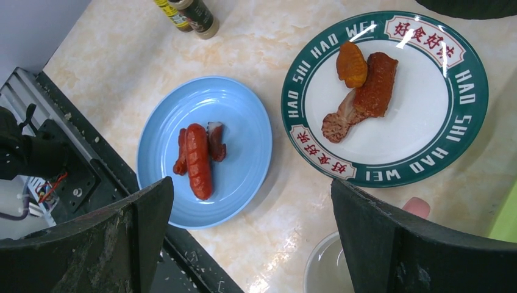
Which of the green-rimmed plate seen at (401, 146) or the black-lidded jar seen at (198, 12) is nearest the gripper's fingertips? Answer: the green-rimmed plate
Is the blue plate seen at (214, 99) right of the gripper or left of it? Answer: left
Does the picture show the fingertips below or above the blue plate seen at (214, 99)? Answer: below
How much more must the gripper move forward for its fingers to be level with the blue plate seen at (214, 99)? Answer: 21 centimeters
